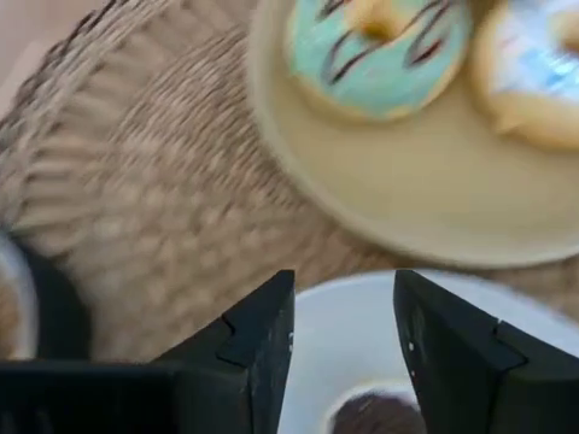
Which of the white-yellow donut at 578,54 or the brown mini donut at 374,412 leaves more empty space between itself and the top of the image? the brown mini donut
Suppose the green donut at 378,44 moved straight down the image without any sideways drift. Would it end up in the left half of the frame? no
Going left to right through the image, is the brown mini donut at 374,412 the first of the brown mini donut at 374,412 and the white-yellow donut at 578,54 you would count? yes
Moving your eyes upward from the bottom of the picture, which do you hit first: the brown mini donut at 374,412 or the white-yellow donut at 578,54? the brown mini donut
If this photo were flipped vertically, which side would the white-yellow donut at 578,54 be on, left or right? right
